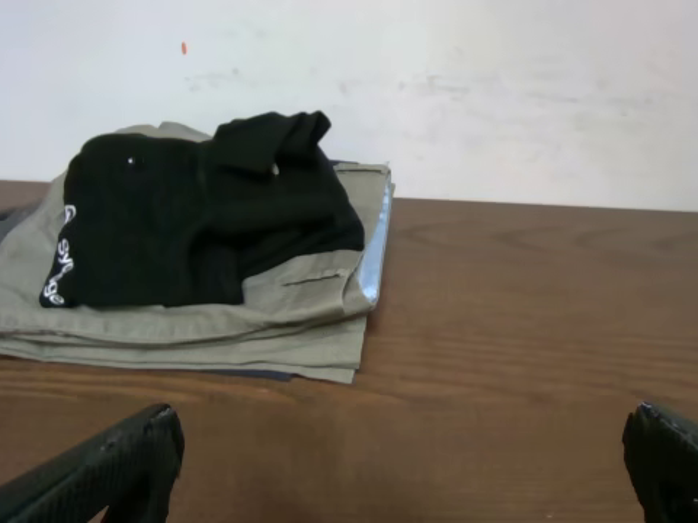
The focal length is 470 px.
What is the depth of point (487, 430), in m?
0.305
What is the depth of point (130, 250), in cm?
32.5
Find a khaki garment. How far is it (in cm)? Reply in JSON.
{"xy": [281, 333], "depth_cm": 32.1}
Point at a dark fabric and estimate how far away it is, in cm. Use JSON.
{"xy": [194, 212], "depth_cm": 33.5}
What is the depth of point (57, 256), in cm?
32.6
